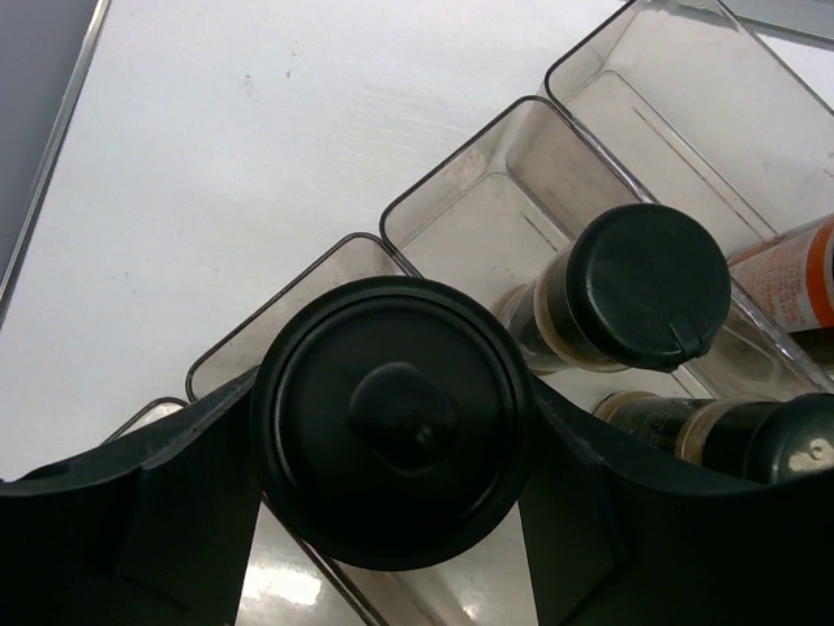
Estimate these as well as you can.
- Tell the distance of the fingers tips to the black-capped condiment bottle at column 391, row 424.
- The distance separating the black-capped condiment bottle at column 391, row 424 from the fingertips is 6.6cm.
